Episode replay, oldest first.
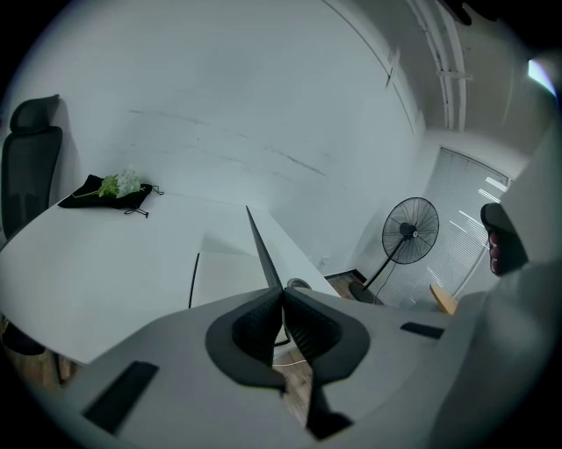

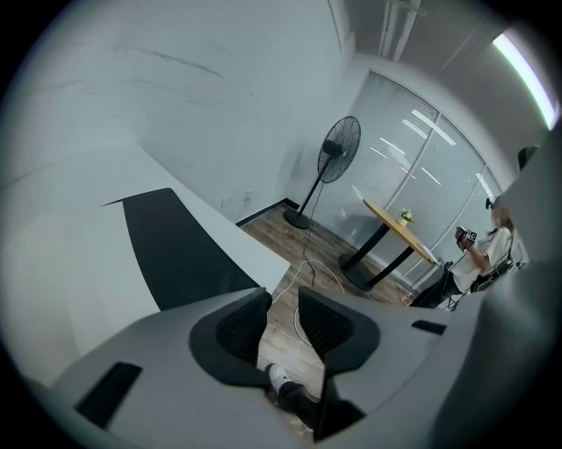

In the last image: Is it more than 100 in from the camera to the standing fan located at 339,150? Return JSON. {"answer": false}
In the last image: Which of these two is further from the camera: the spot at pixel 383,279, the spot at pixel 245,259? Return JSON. {"answer": "spot at pixel 383,279"}
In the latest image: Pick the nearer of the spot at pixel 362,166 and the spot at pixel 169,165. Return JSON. {"answer": "spot at pixel 169,165"}
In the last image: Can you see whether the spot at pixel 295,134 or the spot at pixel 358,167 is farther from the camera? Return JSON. {"answer": "spot at pixel 358,167"}
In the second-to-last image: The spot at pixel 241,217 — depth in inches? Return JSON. {"answer_in": 21.2}
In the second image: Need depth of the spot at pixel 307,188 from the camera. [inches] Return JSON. {"answer_in": 76.7}
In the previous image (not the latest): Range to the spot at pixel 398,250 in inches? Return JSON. {"answer_in": 50.0}
